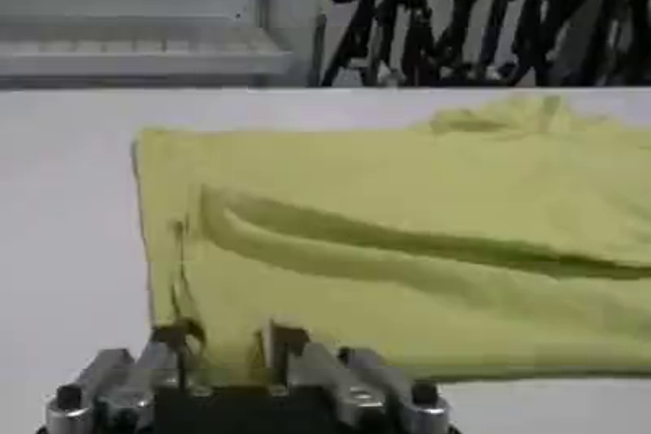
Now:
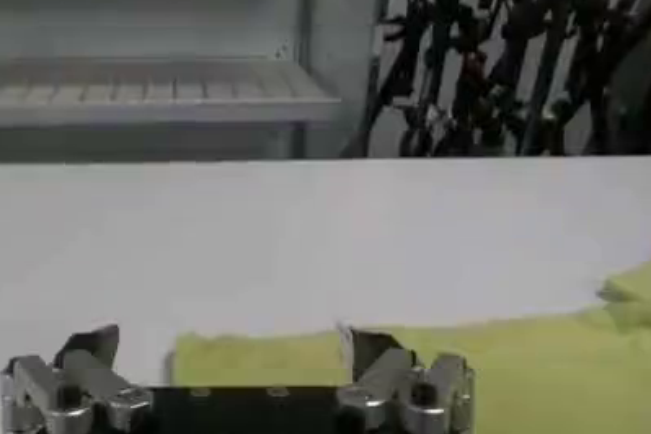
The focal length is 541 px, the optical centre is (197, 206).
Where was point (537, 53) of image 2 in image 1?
[483, 15]
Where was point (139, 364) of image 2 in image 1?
[66, 224]
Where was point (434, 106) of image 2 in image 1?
[386, 64]
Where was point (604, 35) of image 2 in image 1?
[548, 0]
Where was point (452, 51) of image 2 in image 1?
[401, 8]
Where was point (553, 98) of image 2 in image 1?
[500, 60]
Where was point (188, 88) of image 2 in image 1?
[148, 44]
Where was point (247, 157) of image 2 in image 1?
hidden
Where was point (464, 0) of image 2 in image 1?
out of view
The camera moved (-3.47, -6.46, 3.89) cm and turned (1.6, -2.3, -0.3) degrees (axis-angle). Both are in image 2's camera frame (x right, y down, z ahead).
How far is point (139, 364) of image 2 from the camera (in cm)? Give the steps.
Same point in image 1: (66, 224)
Lens distortion: small
With the camera's turn undone = (66, 224) rotated by (-1.6, 2.3, 0.3) degrees = (88, 238)
Parallax in y = 238 - 364 = -126 px
Pixels from centre = 238 - 206 = 32 px
Depth = (focal length * move down - pixels from centre * move ahead) / parallax = (541 * (-6.46) - 32 * 3.89) / (-126) = (-3494.86 - 124.48) / (-126) = -3619.34 / (-126) = 28.7 cm
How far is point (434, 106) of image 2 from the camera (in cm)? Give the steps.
Same point in image 1: (386, 64)
Lens distortion: small
With the camera's turn undone = (386, 64) rotated by (-1.6, 2.3, 0.3) degrees = (410, 79)
Parallax in y = 79 - 106 = -27 px
Pixels from centre = 79 - 206 = -127 px
Depth = (focal length * move down - pixels from centre * move ahead) / parallax = (541 * (-6.46) - (-127) * 3.89) / (-27) = (-3494.86 - (-494.03)) / (-27) = -3000.83 / (-27) = 111.1 cm
